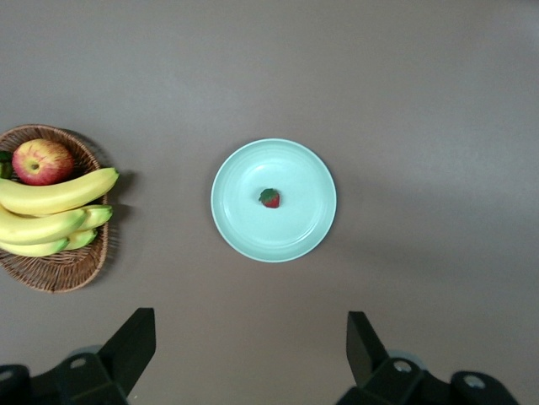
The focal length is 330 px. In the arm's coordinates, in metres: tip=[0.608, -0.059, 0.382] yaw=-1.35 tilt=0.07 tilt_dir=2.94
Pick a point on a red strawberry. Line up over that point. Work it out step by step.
Red strawberry: pixel (270, 197)
Spot straight below the gripper: (272, 209)
Error right in the image ~ -0.002 m
Error up in the image ~ 0.022 m
Image right, in the arm's axes = (cos(yaw), sin(yaw)) = (cos(-1.35), sin(-1.35)) = (0.219, -0.976)
Image up, in the arm's axes = (-sin(yaw), cos(yaw)) = (0.976, 0.219)
Move = error right * image right + error up * image up = -0.002 * (0.219, -0.976) + 0.022 * (0.976, 0.219) = (0.021, 0.007) m
Target = tip + move = (0.608, -0.059) + (0.021, 0.007) = (0.629, -0.052) m
Length of the move = sqrt(0.021**2 + 0.007**2) = 0.022 m
Lined up already (within 0.02 m)? 0.022 >= 0.02, so no
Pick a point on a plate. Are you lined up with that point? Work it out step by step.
Plate: pixel (281, 234)
Spot straight below the gripper: (272, 209)
Error right in the image ~ 0.014 m
Error up in the image ~ -0.042 m
Image right, in the arm's axes = (cos(yaw), sin(yaw)) = (cos(-1.35), sin(-1.35)) = (0.219, -0.976)
Image up, in the arm's axes = (-sin(yaw), cos(yaw)) = (0.976, 0.219)
Move = error right * image right + error up * image up = 0.014 * (0.219, -0.976) + (-0.042) * (0.976, 0.219) = (-0.038, -0.023) m
Target = tip + move = (0.608, -0.059) + (-0.038, -0.023) = (0.570, -0.082) m
Length of the move = sqrt((-0.038)**2 + (-0.023)**2) = 0.044 m
Lined up (within 0.02 m)? 0.044 >= 0.02, so no
